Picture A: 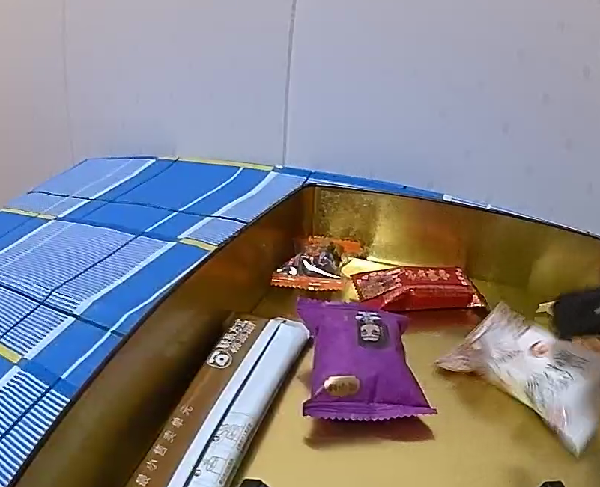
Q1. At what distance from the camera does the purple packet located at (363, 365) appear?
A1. 0.185 m

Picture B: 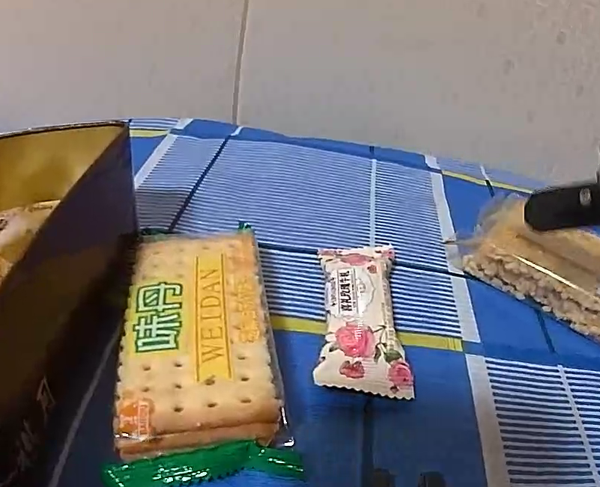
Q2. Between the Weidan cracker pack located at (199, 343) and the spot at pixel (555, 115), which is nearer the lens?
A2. the Weidan cracker pack located at (199, 343)

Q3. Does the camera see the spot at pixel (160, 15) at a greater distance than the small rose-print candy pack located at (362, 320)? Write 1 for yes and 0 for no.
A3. 1

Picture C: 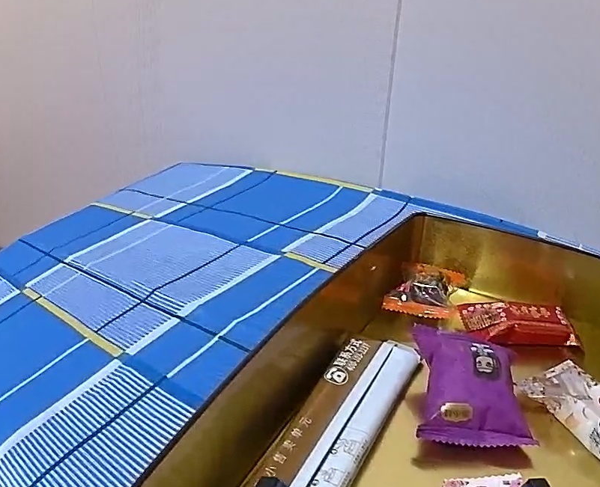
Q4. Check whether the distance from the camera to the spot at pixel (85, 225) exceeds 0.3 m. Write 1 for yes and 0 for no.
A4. 1

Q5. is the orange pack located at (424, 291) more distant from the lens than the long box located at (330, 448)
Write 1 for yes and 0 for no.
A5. 1

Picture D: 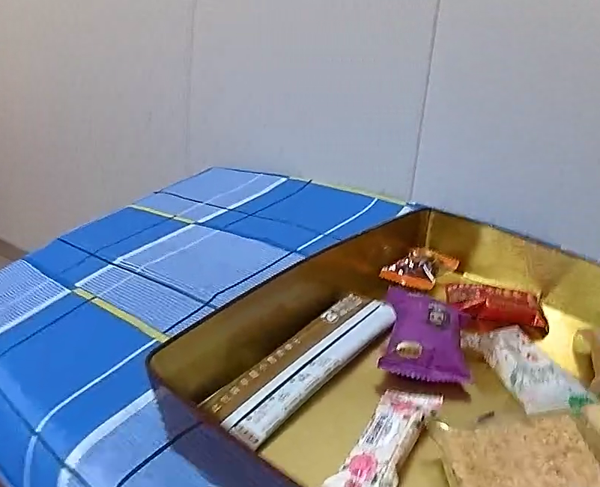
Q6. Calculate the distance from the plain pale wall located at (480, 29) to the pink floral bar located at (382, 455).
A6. 0.450 m

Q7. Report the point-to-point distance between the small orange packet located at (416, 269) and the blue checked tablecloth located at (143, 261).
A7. 0.246 m

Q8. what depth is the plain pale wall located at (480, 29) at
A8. 0.443 m

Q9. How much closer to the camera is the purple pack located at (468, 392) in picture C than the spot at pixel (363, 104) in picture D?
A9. 0.372 m

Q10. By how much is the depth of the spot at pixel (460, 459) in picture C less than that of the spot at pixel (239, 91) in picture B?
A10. 0.168 m

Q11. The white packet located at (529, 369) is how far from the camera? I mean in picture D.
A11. 0.237 m

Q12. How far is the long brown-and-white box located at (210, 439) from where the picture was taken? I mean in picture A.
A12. 0.168 m

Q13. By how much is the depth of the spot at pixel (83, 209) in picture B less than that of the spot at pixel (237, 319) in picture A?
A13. 0.094 m

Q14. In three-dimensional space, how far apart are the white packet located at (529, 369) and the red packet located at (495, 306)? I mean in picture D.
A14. 0.074 m

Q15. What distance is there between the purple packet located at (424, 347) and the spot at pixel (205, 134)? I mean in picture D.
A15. 0.573 m

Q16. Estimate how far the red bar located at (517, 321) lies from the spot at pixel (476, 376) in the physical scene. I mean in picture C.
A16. 0.077 m

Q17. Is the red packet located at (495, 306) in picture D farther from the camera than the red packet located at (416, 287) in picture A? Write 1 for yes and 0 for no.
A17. 1

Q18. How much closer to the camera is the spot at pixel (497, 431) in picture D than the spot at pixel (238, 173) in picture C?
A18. 0.398 m

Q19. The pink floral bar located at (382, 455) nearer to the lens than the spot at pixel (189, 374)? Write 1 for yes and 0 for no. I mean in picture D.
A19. 1

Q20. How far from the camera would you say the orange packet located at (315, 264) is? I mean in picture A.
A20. 0.269 m

